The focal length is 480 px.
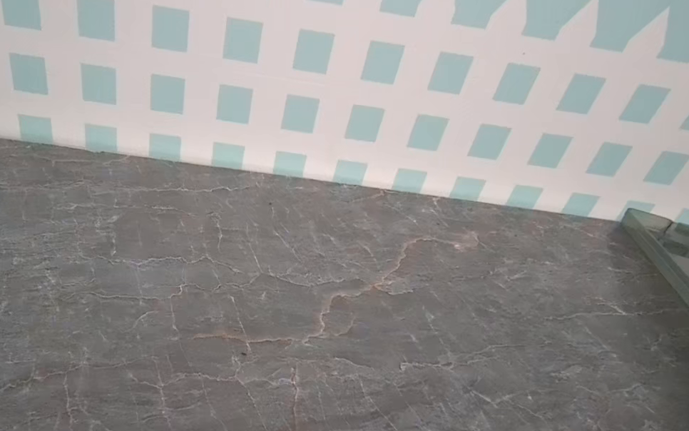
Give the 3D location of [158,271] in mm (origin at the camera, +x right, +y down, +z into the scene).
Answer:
(-121, 33, 292)

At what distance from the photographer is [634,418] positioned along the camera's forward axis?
1.024 ft

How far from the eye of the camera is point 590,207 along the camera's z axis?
567 millimetres

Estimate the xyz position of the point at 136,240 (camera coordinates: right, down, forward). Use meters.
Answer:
(-0.144, 0.015, 0.310)

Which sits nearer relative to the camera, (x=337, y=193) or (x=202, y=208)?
(x=202, y=208)

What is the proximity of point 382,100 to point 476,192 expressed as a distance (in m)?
0.14

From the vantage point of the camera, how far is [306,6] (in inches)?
16.24

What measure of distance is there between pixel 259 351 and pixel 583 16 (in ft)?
1.23

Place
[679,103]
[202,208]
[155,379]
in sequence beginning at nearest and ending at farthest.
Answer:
[155,379], [202,208], [679,103]

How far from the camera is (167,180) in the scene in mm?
380

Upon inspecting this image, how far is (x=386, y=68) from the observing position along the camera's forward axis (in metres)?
0.45

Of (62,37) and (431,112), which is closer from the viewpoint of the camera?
(62,37)

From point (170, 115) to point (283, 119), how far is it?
0.340 ft

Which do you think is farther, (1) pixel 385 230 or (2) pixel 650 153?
(2) pixel 650 153

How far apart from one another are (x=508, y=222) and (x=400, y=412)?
24.9 centimetres

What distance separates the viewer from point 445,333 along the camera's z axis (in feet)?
1.06

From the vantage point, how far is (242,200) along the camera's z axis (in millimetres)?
384

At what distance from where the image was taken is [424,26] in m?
0.44

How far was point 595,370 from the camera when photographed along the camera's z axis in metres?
0.34

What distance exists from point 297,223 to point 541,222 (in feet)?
0.76

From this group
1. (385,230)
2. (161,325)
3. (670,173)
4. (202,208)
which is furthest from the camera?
(670,173)

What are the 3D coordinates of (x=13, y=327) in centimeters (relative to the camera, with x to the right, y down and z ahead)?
(-18.0, 5.5, 22.4)

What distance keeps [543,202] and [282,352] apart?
37.2 centimetres
